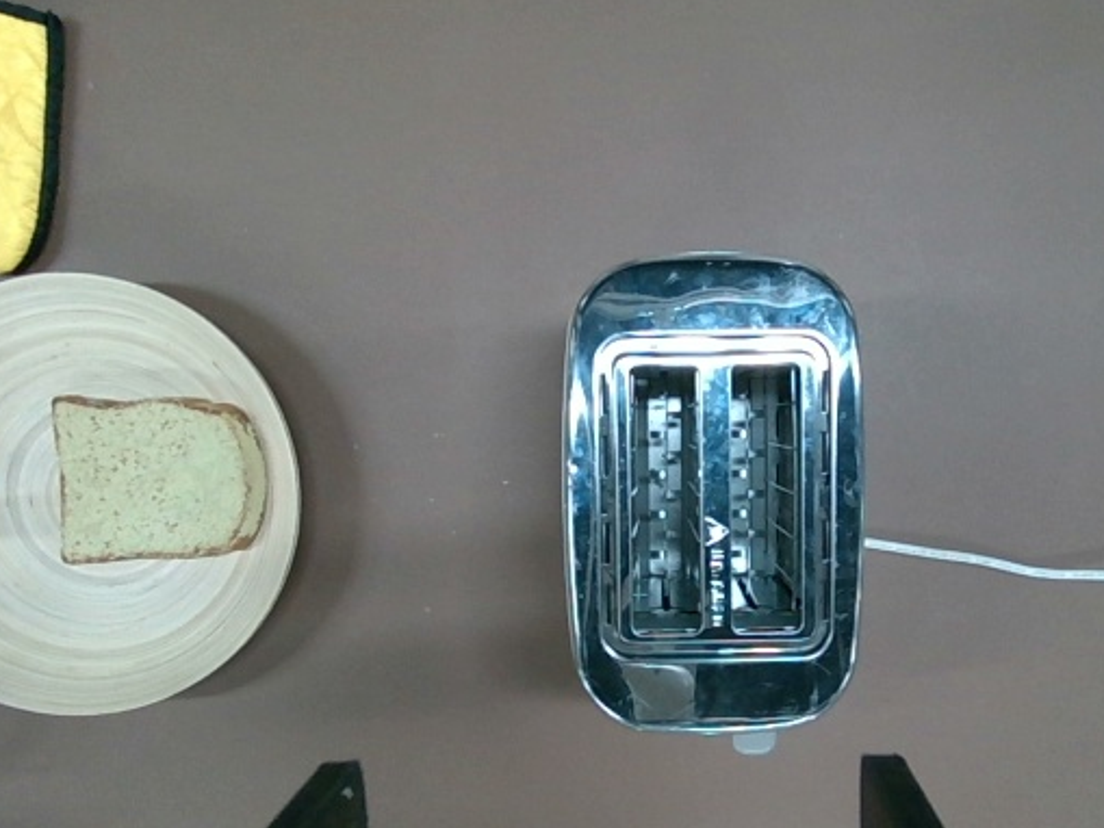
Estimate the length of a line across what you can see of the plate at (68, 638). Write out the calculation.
Real size ≈ 29.4 cm
Edge pixels: (134, 285), (134, 707)
Size in the image = 707 − 285 = 422 px
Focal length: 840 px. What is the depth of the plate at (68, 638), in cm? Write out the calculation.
Distance = focal length × real size ÷ size in the image = 840 × 29.4 ÷ 422 = 58.5 cm
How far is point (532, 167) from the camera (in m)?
0.598
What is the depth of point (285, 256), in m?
0.600
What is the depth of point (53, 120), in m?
0.587
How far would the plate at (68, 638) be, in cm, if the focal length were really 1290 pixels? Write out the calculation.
Distance = focal length × real size ÷ size in the image = 1290 × 29.4 ÷ 422 = 89.9 cm
